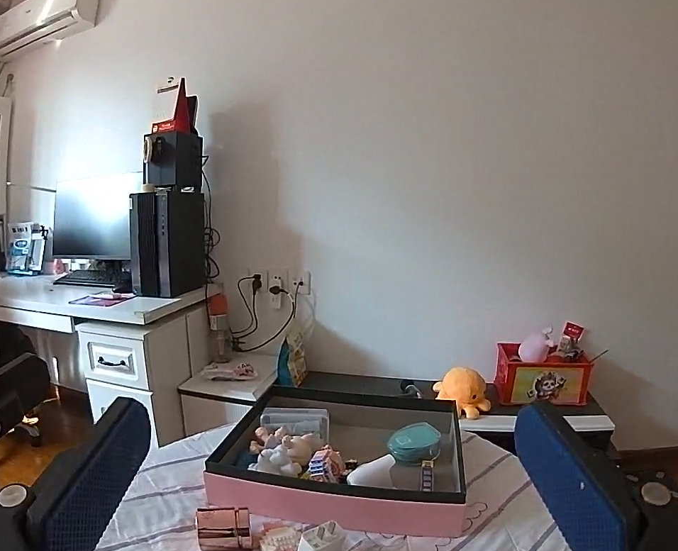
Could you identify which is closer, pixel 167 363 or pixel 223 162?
pixel 167 363

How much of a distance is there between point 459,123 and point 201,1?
4.168 feet

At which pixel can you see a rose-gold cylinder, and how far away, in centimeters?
(225,529), 35.0 centimeters

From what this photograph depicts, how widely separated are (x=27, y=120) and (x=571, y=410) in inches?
115.39

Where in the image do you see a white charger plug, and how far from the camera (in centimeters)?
(320, 549), 32.6 centimeters

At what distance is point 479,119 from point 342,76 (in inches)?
21.41

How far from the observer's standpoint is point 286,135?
5.332 ft

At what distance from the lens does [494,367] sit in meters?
1.573

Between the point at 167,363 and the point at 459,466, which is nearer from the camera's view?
the point at 459,466

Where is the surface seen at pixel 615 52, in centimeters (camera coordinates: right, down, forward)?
(113.0, -90.7, 134.5)

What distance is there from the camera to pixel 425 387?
1.503m

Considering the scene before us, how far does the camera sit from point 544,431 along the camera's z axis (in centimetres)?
9.2

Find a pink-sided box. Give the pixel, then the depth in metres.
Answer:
(338, 506), 0.403 metres

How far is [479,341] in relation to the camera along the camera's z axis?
1575mm

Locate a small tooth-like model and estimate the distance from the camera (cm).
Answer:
[279, 543], 35.2 cm

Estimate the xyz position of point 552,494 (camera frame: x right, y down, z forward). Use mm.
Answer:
(50, 51, 84)

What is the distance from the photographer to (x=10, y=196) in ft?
6.445

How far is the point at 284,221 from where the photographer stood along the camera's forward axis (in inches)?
65.39

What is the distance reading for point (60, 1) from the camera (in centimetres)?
157.3

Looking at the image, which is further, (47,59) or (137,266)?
(47,59)

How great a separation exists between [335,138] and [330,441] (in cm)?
125.4
